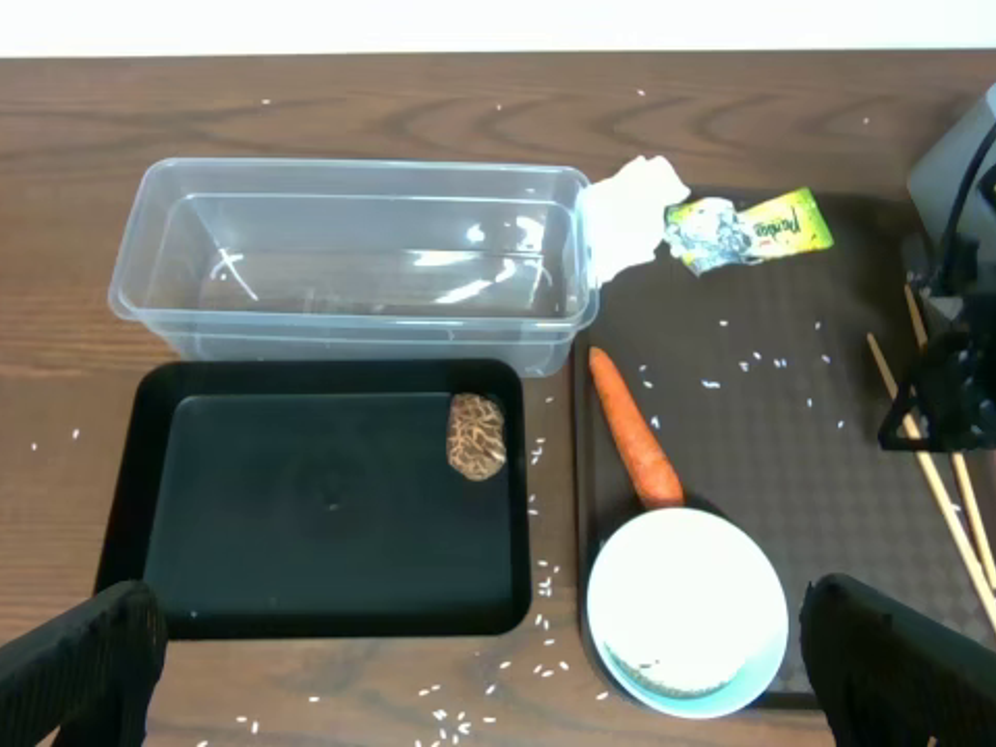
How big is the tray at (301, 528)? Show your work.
Actual span ≈ 27.5 cm
Opposite edges: (114, 502), (522, 497)
Span in pixels = √((522 - 114)² + (502 - 497)²) = 408 px
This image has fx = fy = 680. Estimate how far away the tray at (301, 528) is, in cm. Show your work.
Depth = focal length × actual span / span in pixels = 680 × 27.5 / 408 = 45.8 cm
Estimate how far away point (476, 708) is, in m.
0.422
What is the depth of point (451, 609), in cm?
44.6
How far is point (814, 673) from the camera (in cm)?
9.3
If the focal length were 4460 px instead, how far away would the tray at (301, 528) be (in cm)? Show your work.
Depth = focal length × actual span / span in pixels = 4460 × 27.5 / 408 = 300.6 cm
